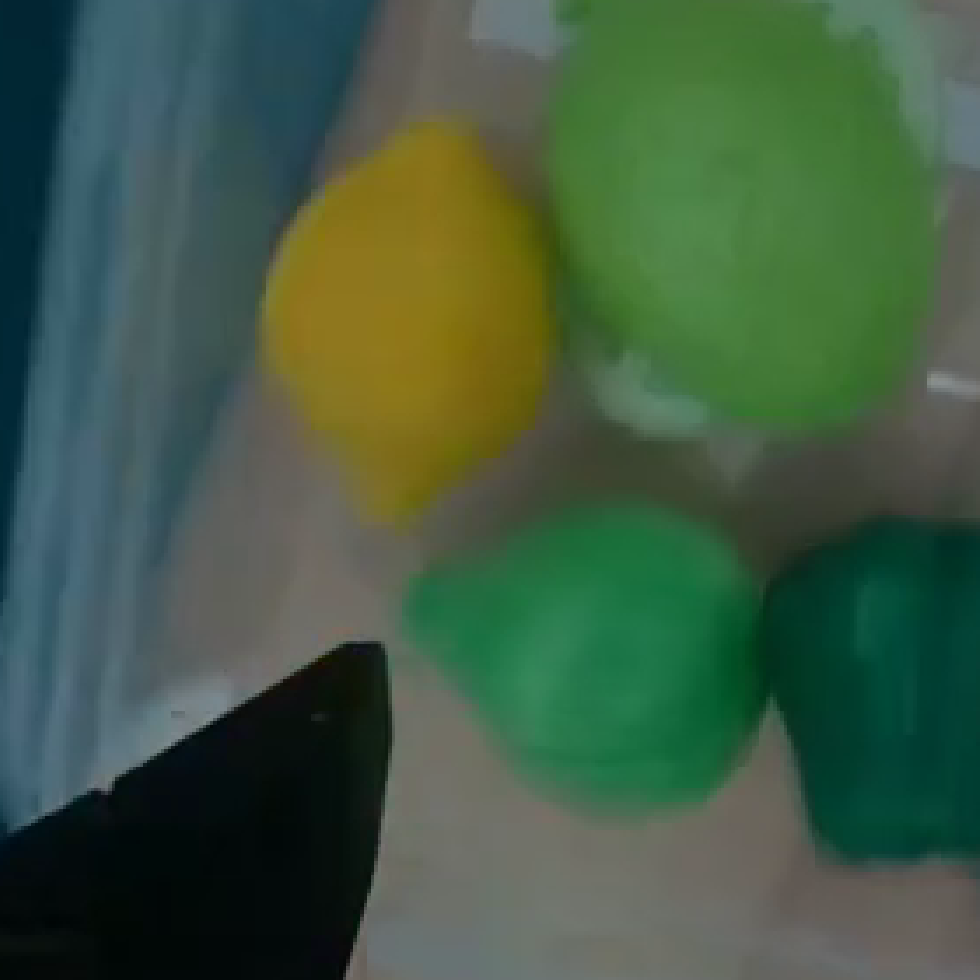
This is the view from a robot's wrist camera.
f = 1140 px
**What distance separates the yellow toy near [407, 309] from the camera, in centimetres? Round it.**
15

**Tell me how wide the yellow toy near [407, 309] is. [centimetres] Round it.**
4

